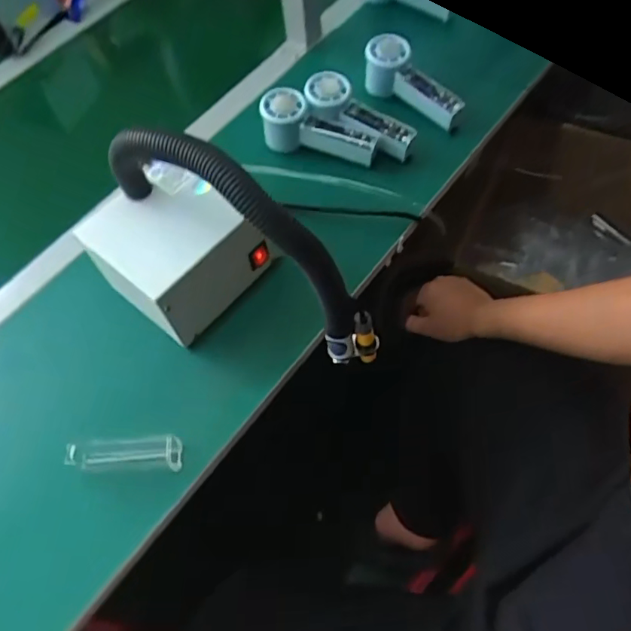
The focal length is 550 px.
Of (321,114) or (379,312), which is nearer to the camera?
(321,114)

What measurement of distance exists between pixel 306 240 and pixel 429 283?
0.343 m

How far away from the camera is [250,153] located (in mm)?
791

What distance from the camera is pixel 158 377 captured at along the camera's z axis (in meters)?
0.596

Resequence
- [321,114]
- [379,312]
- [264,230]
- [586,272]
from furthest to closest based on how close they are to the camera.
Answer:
[586,272]
[379,312]
[321,114]
[264,230]

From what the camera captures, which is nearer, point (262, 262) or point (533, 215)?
point (262, 262)

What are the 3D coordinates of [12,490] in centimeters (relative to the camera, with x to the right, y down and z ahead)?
(-30.5, 17.6, 55.2)

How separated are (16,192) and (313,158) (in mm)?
835

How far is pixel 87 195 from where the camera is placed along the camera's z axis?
124.6 centimetres

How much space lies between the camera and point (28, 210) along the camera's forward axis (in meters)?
1.275

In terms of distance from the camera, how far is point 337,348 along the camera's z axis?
0.548 meters

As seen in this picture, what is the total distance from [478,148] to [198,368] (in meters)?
0.464

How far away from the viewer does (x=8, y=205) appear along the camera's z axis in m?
1.251

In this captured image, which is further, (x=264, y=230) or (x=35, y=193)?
(x=35, y=193)

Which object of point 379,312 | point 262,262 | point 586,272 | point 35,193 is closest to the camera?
point 262,262

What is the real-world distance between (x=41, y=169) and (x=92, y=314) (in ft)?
2.360

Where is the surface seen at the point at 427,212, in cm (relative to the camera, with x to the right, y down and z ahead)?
(13.9, -12.8, 68.2)

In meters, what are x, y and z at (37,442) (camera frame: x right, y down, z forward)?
(-0.288, 0.131, 0.567)

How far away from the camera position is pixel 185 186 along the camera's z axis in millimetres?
556

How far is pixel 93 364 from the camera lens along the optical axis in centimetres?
58.1

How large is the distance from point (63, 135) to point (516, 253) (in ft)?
2.950

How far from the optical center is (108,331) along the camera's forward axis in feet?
1.913

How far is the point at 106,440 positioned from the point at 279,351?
21.0 centimetres
